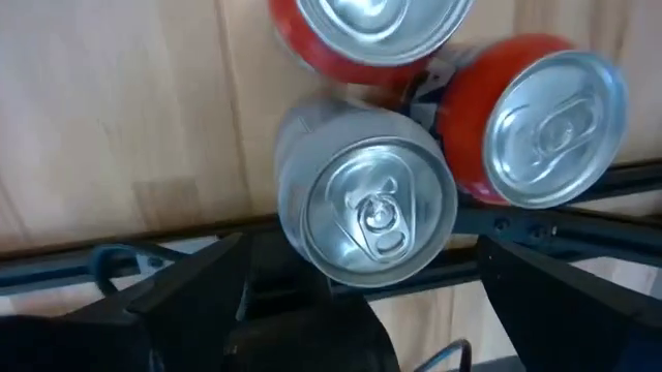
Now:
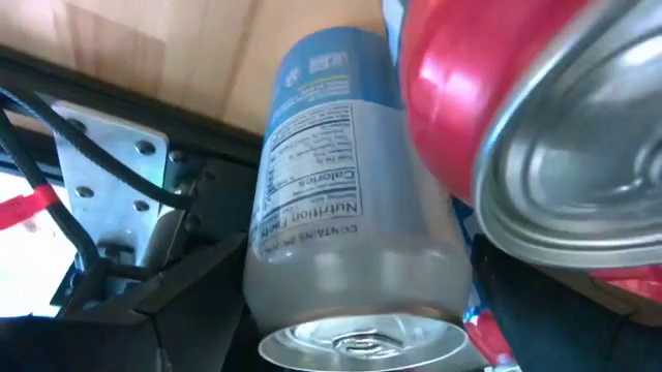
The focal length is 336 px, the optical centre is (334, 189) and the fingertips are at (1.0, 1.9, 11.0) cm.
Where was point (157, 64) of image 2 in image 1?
[194, 196]
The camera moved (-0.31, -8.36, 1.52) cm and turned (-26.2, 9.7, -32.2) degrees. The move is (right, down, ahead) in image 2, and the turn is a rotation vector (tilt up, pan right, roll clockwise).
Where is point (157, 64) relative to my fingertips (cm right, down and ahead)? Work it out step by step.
Match in image 1: (194, 196)
Lens distortion: small
Corrected for the turn = (194, 196) rotated by (26.2, -9.7, 32.2) degrees = (165, -89)
Disparity in y = -89 − 64 = -153 px
Pixels from centre = -89 − 189 = -278 px
Depth = (focal length × move down − pixels from centre × move ahead) ÷ disparity = (336 × (-8.36) − (-278) × 1.52) ÷ (-153) = (-2808.96 − (-422.56)) ÷ (-153) = -2386.4 ÷ (-153) = 15.6 cm
Right of the camera = (x − centre x) × depth ÷ focal length = (157 − 334) × 15.6 ÷ 336 = -8.2 cm
Down from the camera = (y − centre y) × depth ÷ focal length = (64 − 189) × 15.6 ÷ 336 = -5.8 cm
From the fingertips = (right, down, depth) − fingertips = (-8.2, -5.8, 15.6) − (1.0, 1.9, 11.0) = (-9.2, -7.7, 4.6) cm
If I closed now, would that point be between the fingertips? no
